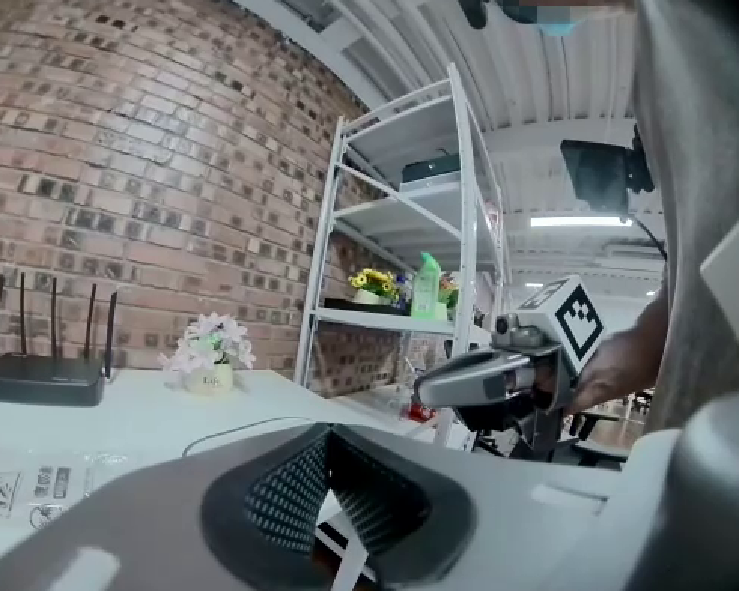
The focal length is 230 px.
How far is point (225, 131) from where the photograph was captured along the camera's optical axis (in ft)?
1.959

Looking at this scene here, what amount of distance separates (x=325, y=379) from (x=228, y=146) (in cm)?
106.3

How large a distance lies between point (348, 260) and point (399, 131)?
2.163ft

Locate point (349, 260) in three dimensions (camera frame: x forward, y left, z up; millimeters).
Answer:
(1145, 97, 177)

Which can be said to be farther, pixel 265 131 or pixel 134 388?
pixel 265 131

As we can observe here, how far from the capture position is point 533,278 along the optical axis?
4303mm

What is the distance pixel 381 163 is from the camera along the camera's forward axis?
3.840 ft

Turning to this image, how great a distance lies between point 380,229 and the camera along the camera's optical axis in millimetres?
1056

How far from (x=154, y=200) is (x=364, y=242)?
0.937 metres

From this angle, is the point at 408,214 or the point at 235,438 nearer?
the point at 235,438

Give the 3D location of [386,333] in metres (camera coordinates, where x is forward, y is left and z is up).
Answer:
(1.445, -0.109, -0.240)

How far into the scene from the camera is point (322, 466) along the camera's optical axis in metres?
0.088

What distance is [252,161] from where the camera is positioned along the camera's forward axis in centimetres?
69.5

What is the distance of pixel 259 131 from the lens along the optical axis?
0.707 meters

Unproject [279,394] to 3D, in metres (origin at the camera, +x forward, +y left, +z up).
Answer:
(0.557, 0.244, -0.278)

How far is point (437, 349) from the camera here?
87.93 inches

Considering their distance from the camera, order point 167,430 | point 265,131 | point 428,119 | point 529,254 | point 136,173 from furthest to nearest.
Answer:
point 529,254 > point 428,119 > point 265,131 > point 136,173 > point 167,430

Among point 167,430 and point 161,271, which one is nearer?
point 167,430

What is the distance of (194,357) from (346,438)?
474 millimetres

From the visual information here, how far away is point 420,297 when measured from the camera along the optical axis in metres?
0.749

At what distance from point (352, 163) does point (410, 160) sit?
0.998ft

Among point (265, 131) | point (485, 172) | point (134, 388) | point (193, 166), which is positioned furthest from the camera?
point (485, 172)

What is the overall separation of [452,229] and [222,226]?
2.294 ft
